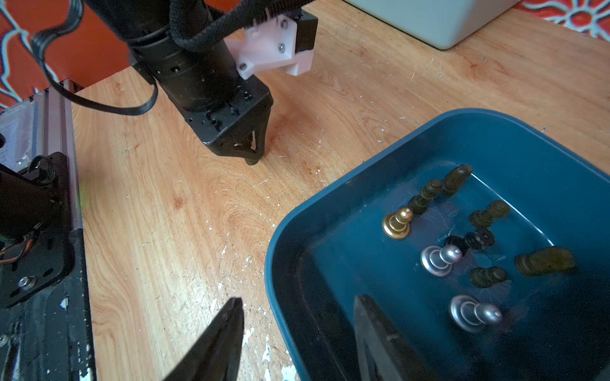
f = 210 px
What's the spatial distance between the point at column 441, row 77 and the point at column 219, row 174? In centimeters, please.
34.0

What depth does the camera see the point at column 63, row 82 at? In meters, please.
0.443

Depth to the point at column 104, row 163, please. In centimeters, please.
31.8

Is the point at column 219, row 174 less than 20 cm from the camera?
no

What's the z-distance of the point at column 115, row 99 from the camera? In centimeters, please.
38.9

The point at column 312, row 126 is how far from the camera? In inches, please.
11.7

